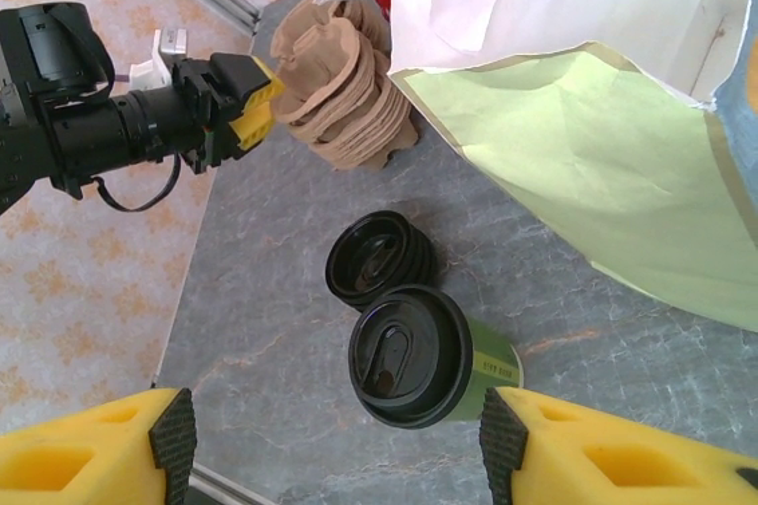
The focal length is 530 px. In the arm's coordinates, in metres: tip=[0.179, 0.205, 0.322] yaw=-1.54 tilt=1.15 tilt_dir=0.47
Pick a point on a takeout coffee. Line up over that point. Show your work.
Takeout coffee: at (417, 359)
Going straight down, the gripper lands at: (724, 475)
Error right in the picture: about -0.112 m
Error up in the picture: about 0.062 m
Picture right, in the arm's axes = (cos(yaw), sin(yaw)) = (cos(-1.54), sin(-1.54)) = (0.031, -1.000)
Picture up, in the arm's axes = (-sin(yaw), cos(yaw)) = (1.000, 0.031)
Move = error right * picture right + error up * picture up = -0.112 * (0.031, -1.000) + 0.062 * (1.000, 0.031) = (0.059, 0.114) m
Target = tip + move = (0.179, 0.205) + (0.059, 0.114) = (0.238, 0.319) m
Distance to move = sqrt(0.059^2 + 0.114^2) = 0.128 m
Lined up to begin with (within 0.02 m)? 0.128 >= 0.02, so no
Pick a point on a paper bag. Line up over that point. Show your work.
Paper bag: at (597, 165)
Going straight down, the gripper lands at: (724, 475)
Error right in the picture: about 0.033 m (measured in the arm's xy plane; from this camera angle, the point appears left of the landing spot)
Error up in the picture: about 0.082 m
Picture right, in the arm's axes = (cos(yaw), sin(yaw)) = (cos(-1.54), sin(-1.54)) = (0.031, -1.000)
Picture up, in the arm's axes = (-sin(yaw), cos(yaw)) = (1.000, 0.031)
Move = error right * picture right + error up * picture up = 0.033 * (0.031, -1.000) + 0.082 * (1.000, 0.031) = (0.083, -0.030) m
Target = tip + move = (0.179, 0.205) + (0.083, -0.030) = (0.262, 0.175) m
Distance to move = sqrt(0.083^2 + (-0.030)^2) = 0.088 m
Lined up to begin with (within 0.02 m)? 0.088 >= 0.02, so no
